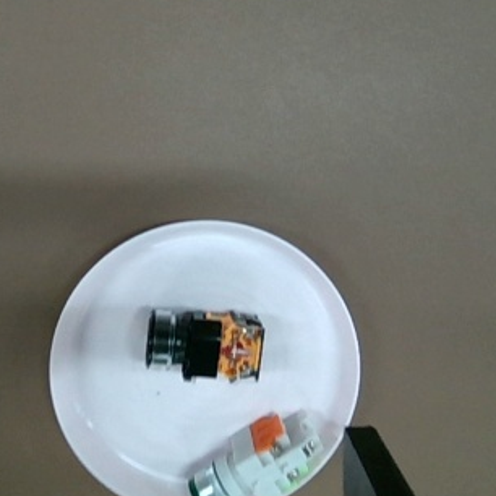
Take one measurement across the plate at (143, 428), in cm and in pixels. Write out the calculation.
Real size ~ 18.3 cm
Opposite edges: (51, 370), (359, 370)
Size in the image = 359 - 51 = 308 px
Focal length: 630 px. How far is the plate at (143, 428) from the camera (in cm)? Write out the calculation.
Distance = focal length * real size / size in the image = 630 * 18.3 / 308 = 37.4 cm
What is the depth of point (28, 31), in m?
0.36
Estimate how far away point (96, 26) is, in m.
0.36
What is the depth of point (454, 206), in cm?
37.9
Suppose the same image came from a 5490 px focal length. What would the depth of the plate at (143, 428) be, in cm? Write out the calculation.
Distance = focal length * real size / size in the image = 5490 * 18.3 / 308 = 326.2 cm
